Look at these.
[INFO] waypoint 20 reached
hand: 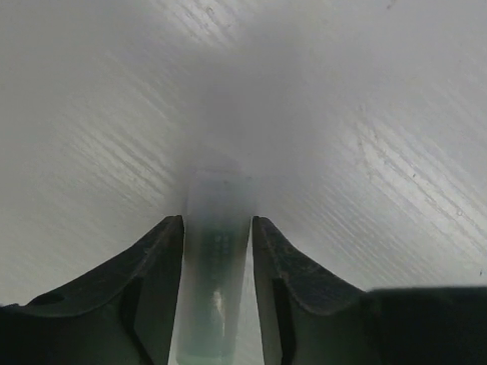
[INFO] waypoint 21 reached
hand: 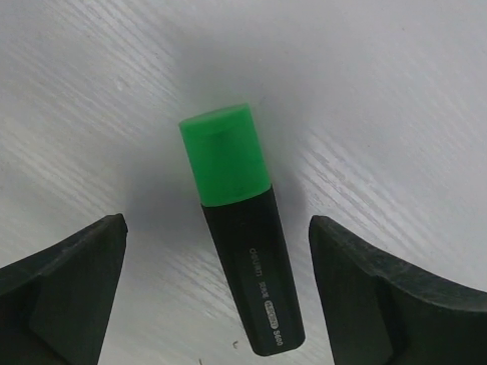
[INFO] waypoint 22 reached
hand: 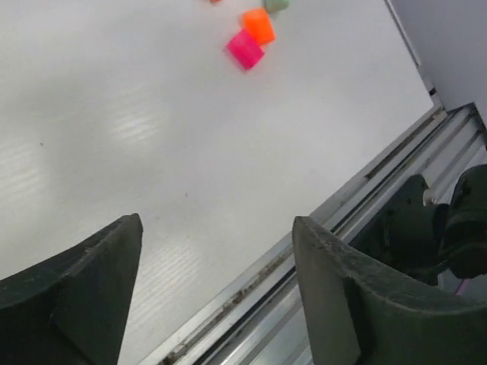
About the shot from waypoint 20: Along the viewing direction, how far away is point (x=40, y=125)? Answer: ~14.6 cm
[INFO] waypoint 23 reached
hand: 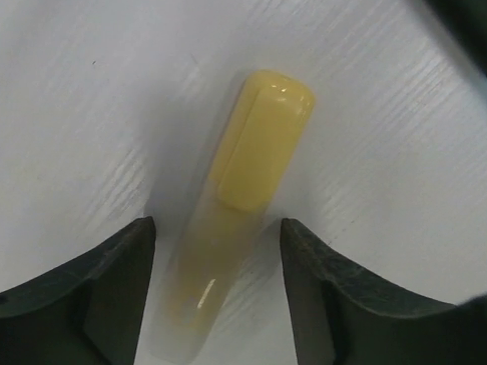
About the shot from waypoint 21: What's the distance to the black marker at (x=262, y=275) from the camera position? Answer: ~15.3 cm
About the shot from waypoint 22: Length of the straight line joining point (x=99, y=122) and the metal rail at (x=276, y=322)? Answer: ~21.3 cm
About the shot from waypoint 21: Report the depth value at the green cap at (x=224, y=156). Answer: ~13.7 cm
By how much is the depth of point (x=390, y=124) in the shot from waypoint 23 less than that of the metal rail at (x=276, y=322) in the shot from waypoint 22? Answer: 19.2 cm
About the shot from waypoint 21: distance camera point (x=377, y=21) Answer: ~14.3 cm
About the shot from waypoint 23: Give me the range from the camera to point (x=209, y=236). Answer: ~13.6 cm
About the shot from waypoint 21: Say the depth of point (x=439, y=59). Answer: ~14.8 cm
